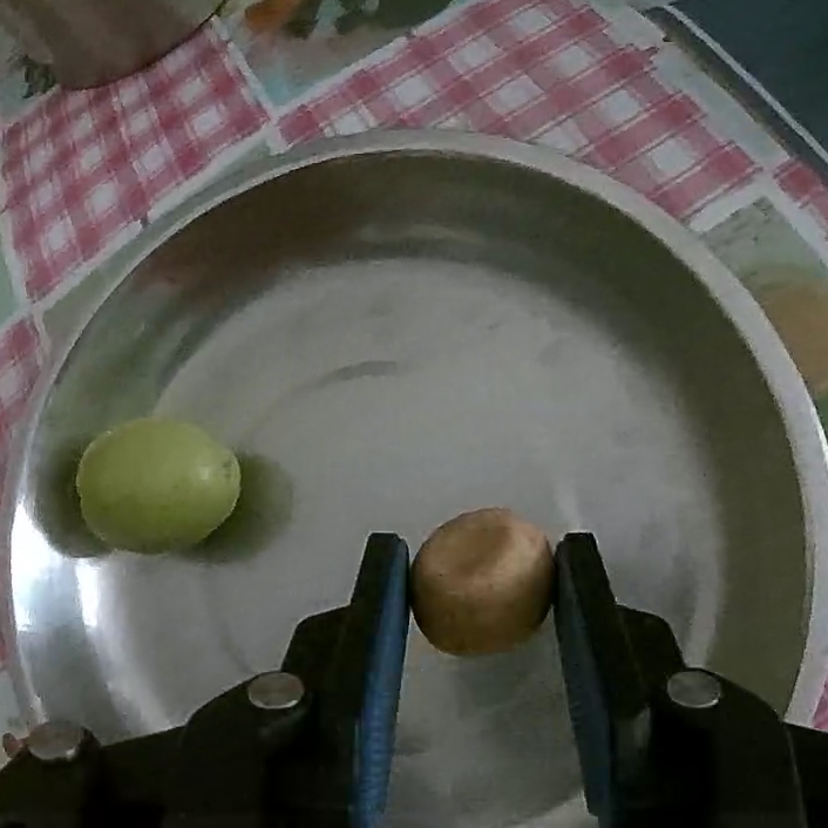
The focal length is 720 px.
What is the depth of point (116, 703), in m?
0.183
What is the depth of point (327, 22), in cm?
26.3
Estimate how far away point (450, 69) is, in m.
0.243
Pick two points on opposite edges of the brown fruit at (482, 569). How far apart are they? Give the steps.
Actual span ≈ 2.5 cm
Opposite edges: (482, 509), (482, 655)
Span in the image = 655 - 509 = 146 px
